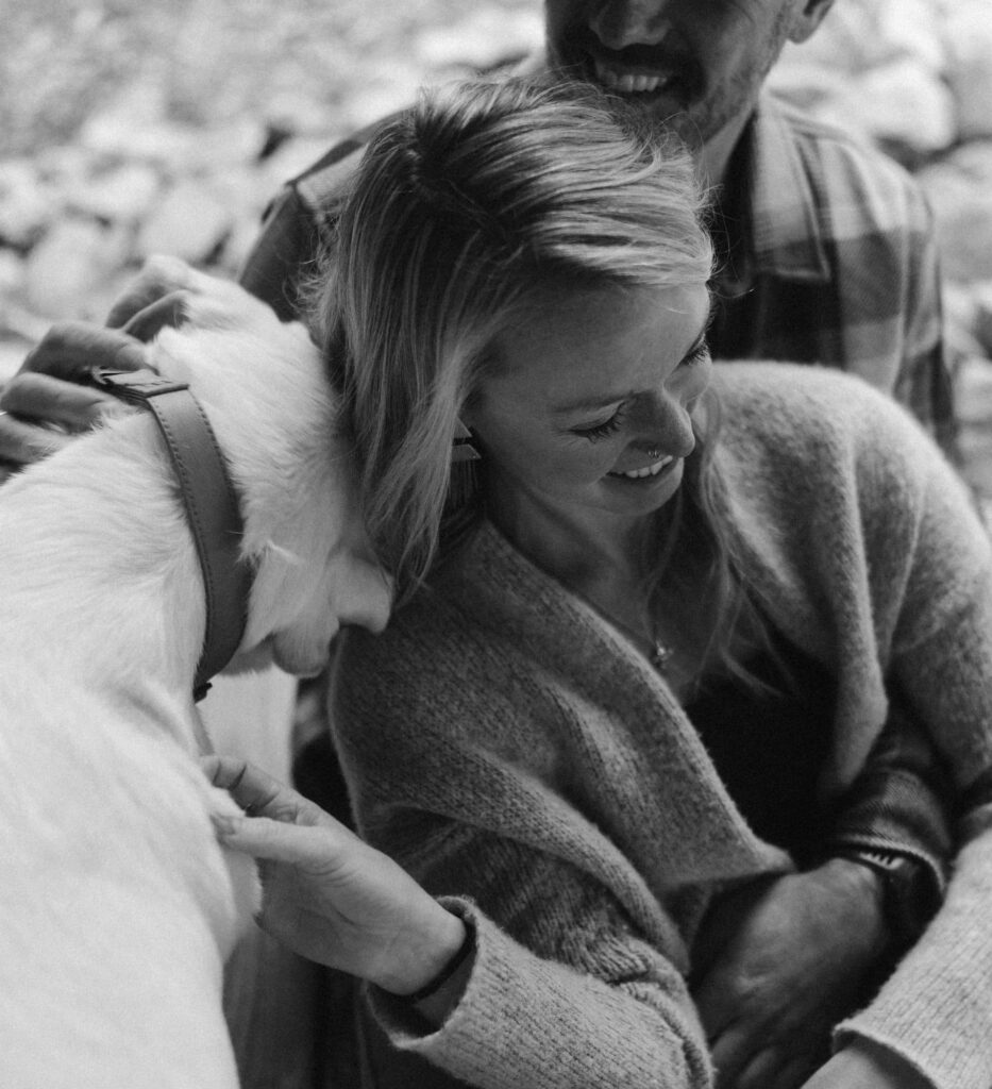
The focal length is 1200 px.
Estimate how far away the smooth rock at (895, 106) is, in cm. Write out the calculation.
Opposite edges: (848, 105), (953, 105)
Real size ~ 16.2 cm
Size in pixels = 953 - 848 = 105 px
Distance from the camera = focal length * real size / size in pixels = 1200 * 16.2 / 105 = 185.1 cm
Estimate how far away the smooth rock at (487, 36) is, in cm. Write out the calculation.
Opposite edges: (415, 56), (543, 19)
Real size ~ 18.7 cm
Size in pixels = sqrt((543 - 415)**2 + (56 - 19)**2) = 133 px
Distance from the camera = focal length * real size / size in pixels = 1200 * 18.7 / 133 = 168.7 cm
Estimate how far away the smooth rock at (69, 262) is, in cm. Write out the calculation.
Opposite edges: (99, 220), (40, 316)
Real size ~ 14.3 cm
Size in pixels = sqrt((99 - 40)**2 + (316 - 220)**2) = 113 px
Distance from the camera = focal length * real size / size in pixels = 1200 * 14.3 / 113 = 151.9 cm
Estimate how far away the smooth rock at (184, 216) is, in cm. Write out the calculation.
Opposite edges: (142, 225), (232, 225)
Real size ~ 12.0 cm
Size in pixels = 232 - 142 = 90 px
Distance from the camera = focal length * real size / size in pixels = 1200 * 12.0 / 90 = 160.0 cm
